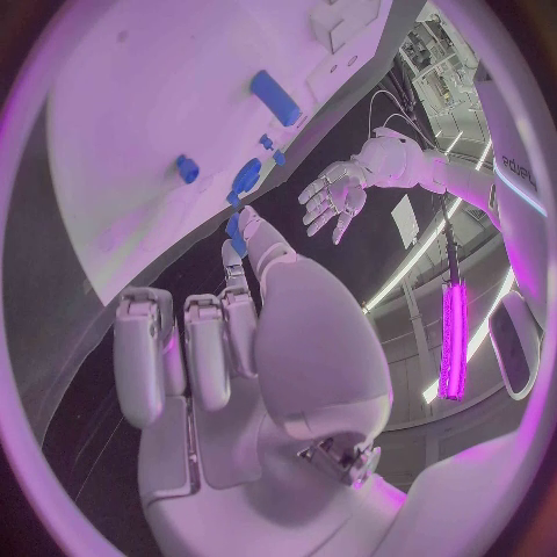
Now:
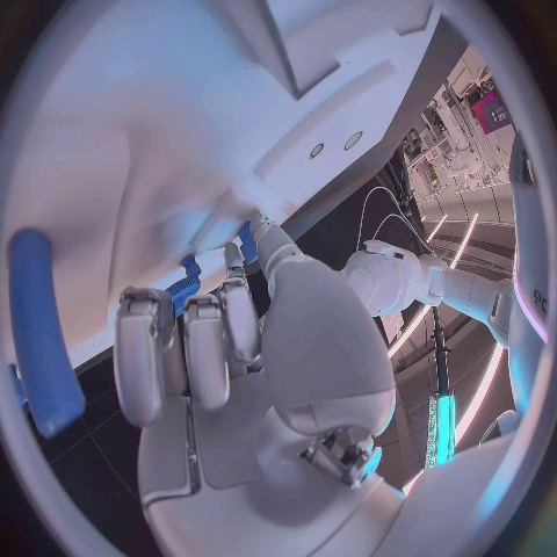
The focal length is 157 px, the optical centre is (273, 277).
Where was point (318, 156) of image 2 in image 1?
[333, 69]
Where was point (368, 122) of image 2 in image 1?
[360, 46]
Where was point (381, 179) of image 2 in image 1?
[383, 85]
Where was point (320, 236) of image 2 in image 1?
[333, 143]
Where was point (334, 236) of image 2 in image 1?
[346, 141]
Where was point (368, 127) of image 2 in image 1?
[361, 49]
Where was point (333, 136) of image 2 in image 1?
[341, 58]
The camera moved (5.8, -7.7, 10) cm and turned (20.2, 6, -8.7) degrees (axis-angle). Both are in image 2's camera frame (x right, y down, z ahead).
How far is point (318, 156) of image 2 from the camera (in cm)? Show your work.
Same point in image 1: (333, 69)
Lens distortion: too large to triangulate
Depth ≈ 11.3 cm
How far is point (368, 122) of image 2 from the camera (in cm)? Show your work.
Same point in image 1: (360, 46)
Lens distortion: too large to triangulate
Depth ≈ 10.1 cm
